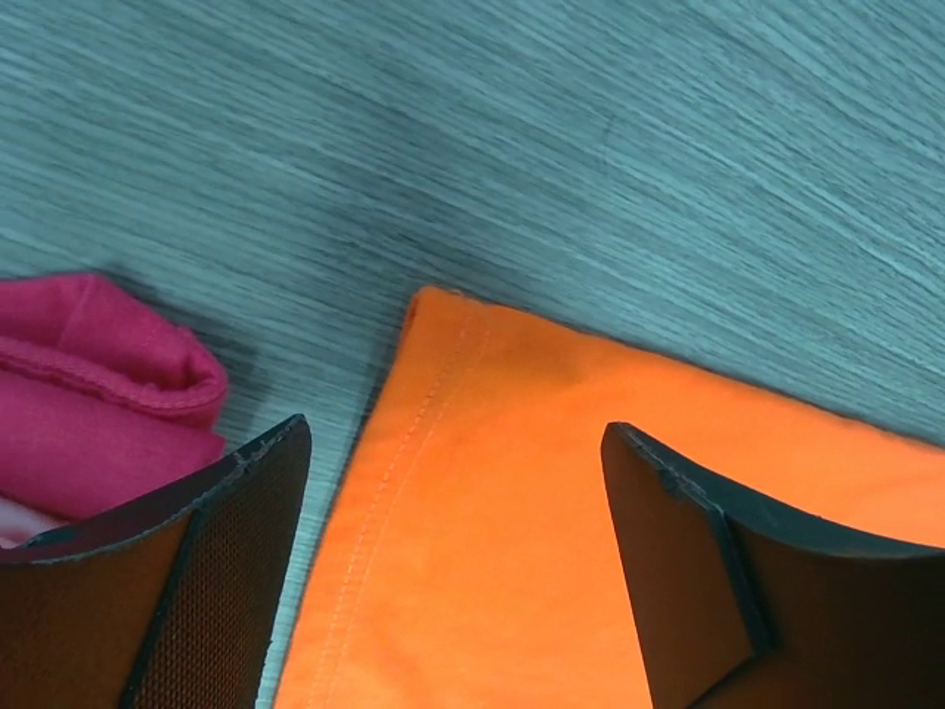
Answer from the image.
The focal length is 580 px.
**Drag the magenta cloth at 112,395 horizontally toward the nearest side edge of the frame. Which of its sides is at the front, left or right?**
left

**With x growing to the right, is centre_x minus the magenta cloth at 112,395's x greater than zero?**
yes

